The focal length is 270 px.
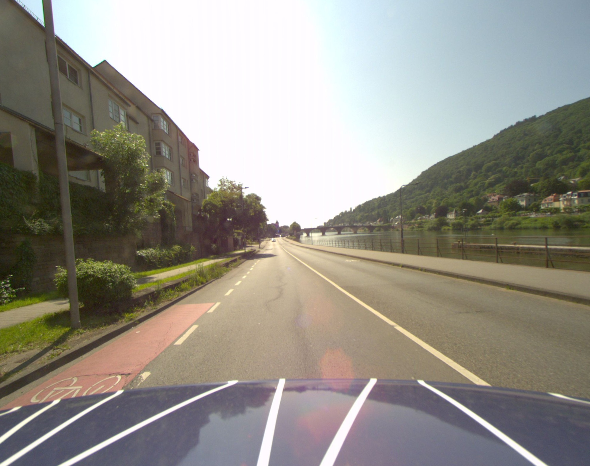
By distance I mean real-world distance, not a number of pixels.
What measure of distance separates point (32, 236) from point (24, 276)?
119 centimetres

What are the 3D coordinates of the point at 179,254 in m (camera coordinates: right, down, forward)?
(-8.71, 1.60, 19.77)

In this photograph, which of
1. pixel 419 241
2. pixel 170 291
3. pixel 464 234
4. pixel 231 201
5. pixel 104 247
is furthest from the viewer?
pixel 464 234

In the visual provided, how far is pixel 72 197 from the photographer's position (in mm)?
10341

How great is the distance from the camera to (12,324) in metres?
5.17

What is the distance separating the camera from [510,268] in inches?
422

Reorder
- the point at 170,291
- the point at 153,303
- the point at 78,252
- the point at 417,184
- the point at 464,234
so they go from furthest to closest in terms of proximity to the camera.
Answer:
the point at 464,234
the point at 417,184
the point at 78,252
the point at 170,291
the point at 153,303

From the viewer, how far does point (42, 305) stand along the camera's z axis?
6.78 metres

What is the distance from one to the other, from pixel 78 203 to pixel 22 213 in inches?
94.4

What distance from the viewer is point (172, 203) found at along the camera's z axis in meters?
23.9

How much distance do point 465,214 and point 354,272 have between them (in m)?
69.0

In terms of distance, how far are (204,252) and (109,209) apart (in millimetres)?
18023

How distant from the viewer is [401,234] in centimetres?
2107

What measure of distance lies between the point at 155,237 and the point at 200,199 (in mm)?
20133

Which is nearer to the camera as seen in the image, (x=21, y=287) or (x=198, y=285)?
(x=21, y=287)

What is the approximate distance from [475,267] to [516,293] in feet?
15.5

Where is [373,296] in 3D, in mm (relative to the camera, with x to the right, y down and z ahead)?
(2274, 1876, 7967)

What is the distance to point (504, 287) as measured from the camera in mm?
7933

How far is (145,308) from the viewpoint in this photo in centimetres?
656

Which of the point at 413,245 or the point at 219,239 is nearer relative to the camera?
the point at 413,245

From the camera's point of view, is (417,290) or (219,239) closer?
(417,290)

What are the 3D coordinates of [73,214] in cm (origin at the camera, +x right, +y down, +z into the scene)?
(-870, -71, 1019)

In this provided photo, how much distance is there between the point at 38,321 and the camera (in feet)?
17.5
